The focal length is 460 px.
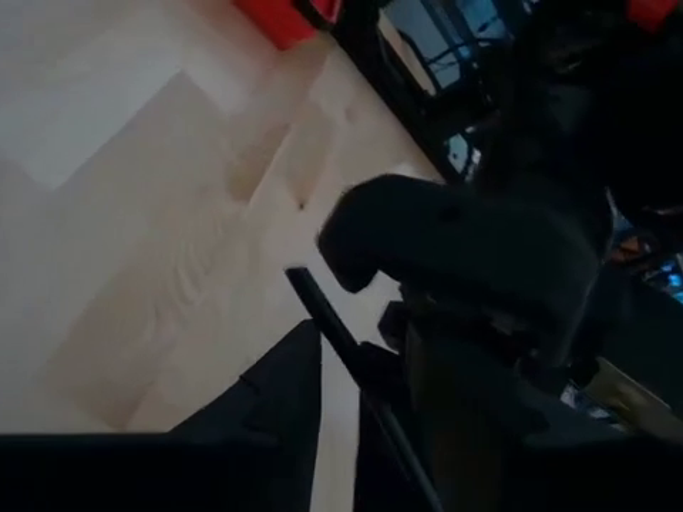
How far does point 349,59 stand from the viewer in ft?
1.666

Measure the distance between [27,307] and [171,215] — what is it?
9.1 cm

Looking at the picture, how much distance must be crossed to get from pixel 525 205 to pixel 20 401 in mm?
191

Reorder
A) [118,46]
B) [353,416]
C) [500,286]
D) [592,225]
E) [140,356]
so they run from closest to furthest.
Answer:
[500,286] < [592,225] < [140,356] < [118,46] < [353,416]

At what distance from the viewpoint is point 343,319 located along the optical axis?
342mm

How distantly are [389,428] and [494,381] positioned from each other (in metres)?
0.092

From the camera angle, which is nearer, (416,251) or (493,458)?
(493,458)

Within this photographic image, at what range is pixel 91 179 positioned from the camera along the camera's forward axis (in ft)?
0.744

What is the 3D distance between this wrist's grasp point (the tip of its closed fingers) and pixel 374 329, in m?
0.262

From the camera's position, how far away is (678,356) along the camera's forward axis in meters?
0.147

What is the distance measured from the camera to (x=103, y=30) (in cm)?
26.5

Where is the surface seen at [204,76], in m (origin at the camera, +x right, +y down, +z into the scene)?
(-0.096, -0.125, 0.318)

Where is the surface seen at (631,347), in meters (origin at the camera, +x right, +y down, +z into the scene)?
(0.094, 0.030, 0.152)

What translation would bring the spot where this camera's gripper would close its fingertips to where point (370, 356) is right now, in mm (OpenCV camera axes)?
(4, 15, 48)

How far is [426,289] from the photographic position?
0.102 m

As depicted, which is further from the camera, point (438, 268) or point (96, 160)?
point (96, 160)

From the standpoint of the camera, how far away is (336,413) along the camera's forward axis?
0.302m

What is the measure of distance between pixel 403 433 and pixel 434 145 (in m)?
0.460

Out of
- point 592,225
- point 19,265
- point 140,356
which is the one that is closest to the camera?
point 592,225

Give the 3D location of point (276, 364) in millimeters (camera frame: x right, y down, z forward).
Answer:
(-11, 18, 78)

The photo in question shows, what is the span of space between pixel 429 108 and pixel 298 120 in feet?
0.744

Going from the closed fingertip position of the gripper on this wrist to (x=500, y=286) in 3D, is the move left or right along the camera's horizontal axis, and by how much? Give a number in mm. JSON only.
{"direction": "right", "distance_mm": 25}

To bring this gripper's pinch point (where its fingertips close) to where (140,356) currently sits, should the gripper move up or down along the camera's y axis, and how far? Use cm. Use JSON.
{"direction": "down", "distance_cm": 2.9}

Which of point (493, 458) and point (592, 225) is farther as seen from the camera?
point (592, 225)

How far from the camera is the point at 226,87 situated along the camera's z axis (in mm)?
332

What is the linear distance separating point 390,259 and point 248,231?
0.209 m

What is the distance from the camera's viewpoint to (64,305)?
19.7 centimetres
